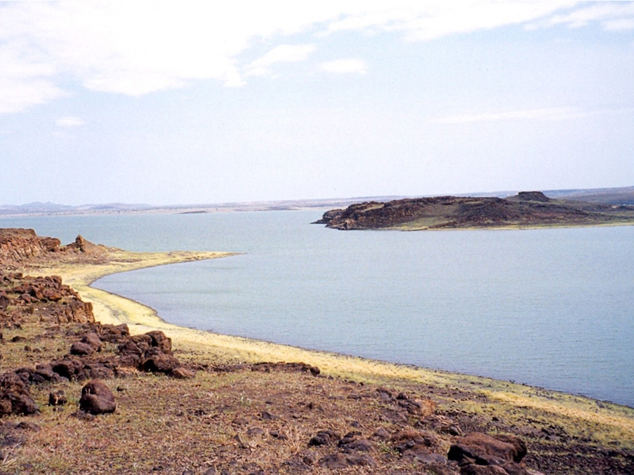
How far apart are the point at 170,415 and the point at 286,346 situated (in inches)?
432

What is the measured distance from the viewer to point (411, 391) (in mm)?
15949

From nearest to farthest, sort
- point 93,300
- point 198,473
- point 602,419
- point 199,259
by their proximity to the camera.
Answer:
point 198,473
point 602,419
point 93,300
point 199,259

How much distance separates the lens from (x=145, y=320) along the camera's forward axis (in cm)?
2827

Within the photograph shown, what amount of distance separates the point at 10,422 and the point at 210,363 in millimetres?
7327

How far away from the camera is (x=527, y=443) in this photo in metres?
12.1

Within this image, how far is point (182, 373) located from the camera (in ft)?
48.1

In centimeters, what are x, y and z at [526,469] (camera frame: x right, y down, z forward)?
(340, 376, 1016)

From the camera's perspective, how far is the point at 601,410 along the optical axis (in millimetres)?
14904

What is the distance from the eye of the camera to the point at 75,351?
16099mm

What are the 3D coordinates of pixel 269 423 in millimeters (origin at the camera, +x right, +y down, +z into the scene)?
(-866, 3427, 11562)

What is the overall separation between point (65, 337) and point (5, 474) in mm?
10427

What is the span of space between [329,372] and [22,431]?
30.9 ft

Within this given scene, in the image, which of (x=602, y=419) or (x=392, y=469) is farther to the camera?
(x=602, y=419)

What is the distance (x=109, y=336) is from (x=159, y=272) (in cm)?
3554

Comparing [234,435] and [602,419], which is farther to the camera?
[602,419]

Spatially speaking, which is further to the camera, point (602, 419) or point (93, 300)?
point (93, 300)

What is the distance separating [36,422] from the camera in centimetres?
1080

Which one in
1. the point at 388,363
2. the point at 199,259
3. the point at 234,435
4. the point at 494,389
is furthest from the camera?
the point at 199,259

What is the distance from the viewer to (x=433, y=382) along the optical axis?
17.3m

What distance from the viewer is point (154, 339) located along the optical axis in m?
17.4

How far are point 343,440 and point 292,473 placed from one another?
1.55 metres

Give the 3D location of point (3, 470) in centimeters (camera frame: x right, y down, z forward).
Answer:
(-421, 313, 845)
